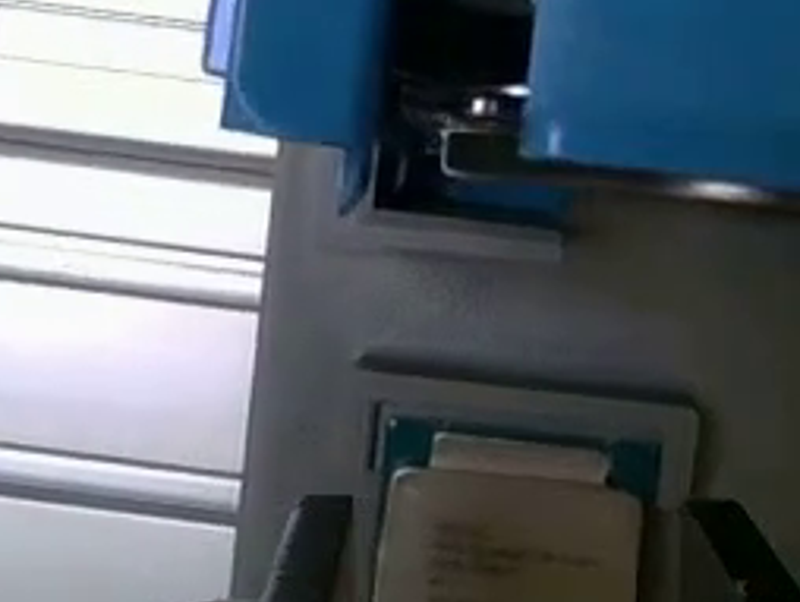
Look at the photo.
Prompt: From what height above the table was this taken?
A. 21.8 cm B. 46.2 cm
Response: A. 21.8 cm

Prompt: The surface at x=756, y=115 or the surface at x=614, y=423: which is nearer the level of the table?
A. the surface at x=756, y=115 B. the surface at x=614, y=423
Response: B. the surface at x=614, y=423

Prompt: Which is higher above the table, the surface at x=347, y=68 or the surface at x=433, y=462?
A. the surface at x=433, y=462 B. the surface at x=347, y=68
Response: B. the surface at x=347, y=68

